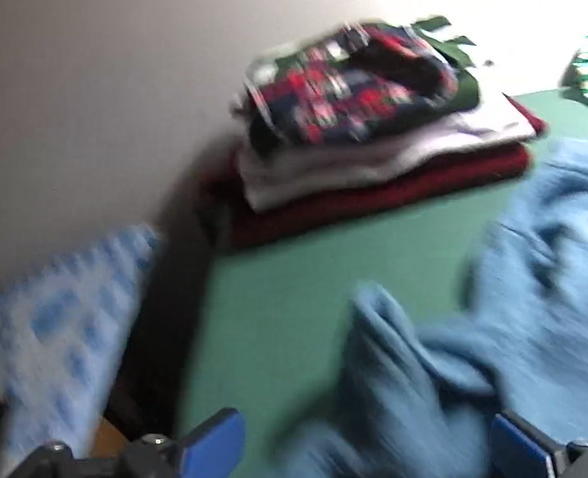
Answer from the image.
Of the spot at (480, 109) and the spot at (275, 4), is the latter farther from the camera?
yes
How much farther than the spot at (345, 177) is the spot at (92, 138) from the camera? Measure in mm.
194
The spot at (516, 188) — depth? Measure in mm.
372
How far off is the spot at (506, 163) from whoever took this picture? Measure in mm.
372
i need the depth for the spot at (115, 102)
Measure in mm.
553
From the spot at (516, 188), how far is the spot at (345, 177)? Measure in mm.
150
